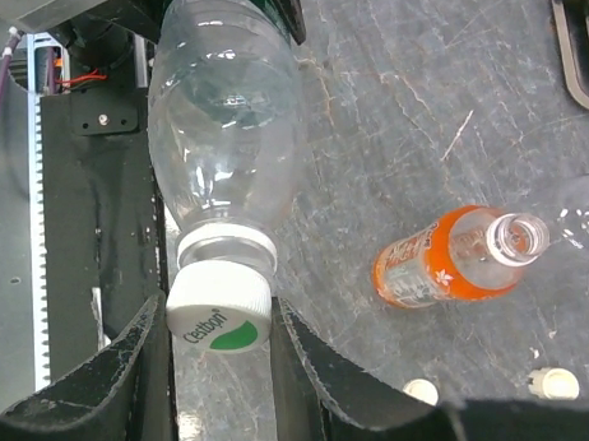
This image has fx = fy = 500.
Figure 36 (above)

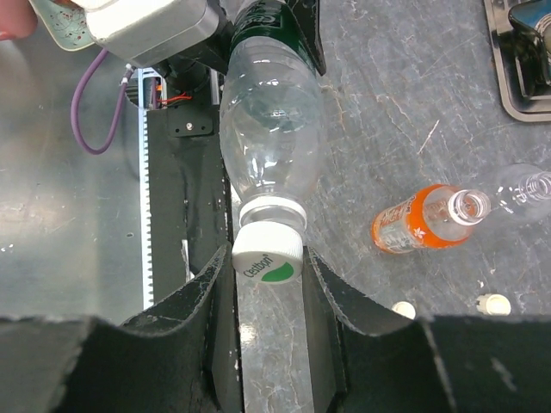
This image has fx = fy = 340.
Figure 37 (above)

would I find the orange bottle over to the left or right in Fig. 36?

right

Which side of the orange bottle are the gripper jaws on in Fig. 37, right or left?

left

